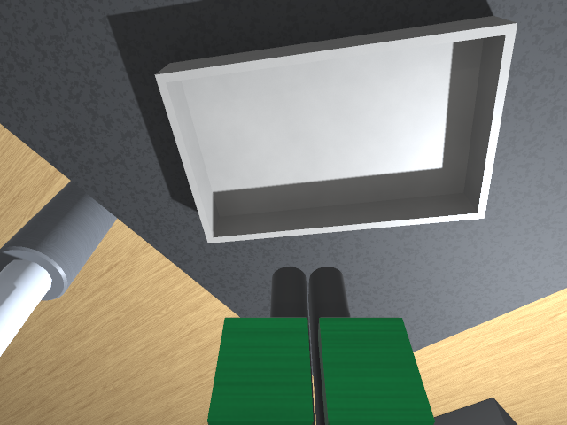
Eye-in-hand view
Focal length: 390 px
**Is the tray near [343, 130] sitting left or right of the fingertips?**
right

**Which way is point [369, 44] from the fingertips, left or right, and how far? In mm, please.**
57 to the right

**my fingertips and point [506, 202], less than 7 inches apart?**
No

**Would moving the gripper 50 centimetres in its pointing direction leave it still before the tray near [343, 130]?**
No

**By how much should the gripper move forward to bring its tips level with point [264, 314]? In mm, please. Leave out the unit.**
267

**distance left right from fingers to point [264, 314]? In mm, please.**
36 to the left

